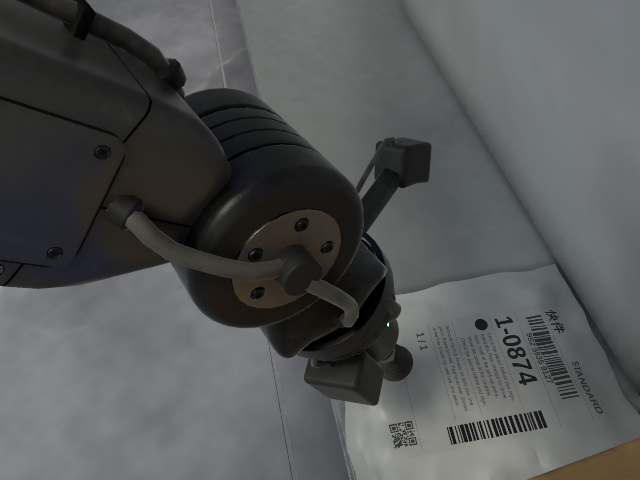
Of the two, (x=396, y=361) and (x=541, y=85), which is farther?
(x=541, y=85)

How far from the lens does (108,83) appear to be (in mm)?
140

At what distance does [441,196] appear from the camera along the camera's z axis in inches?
20.47

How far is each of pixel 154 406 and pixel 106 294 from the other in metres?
0.142

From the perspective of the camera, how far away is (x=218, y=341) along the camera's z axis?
1.711 feet

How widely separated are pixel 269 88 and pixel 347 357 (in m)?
0.450

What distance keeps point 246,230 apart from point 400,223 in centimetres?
34.2

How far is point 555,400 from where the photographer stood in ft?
1.242

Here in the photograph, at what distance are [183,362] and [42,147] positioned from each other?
15.90 inches

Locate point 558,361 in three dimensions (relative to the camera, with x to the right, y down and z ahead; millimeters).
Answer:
(169, 86, 397)

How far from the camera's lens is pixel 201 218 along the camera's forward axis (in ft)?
0.579

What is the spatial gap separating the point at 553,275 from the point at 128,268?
367mm

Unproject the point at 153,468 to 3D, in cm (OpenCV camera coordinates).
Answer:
(-13.6, 18.6, 45.6)

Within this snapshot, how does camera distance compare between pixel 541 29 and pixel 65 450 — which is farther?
pixel 65 450

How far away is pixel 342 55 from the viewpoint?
676 mm

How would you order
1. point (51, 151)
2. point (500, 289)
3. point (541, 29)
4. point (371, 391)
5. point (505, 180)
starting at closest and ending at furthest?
point (51, 151), point (371, 391), point (541, 29), point (500, 289), point (505, 180)

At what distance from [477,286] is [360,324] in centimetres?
21.6

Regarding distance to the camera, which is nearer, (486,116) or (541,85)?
(541,85)

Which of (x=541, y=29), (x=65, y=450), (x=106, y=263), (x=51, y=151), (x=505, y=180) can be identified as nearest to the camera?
(x=51, y=151)

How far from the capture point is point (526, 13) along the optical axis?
41.4 cm

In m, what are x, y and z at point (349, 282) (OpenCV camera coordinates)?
(0.013, 0.018, 0.240)

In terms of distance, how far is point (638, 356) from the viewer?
14.79 inches

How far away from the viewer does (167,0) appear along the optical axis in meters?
0.933
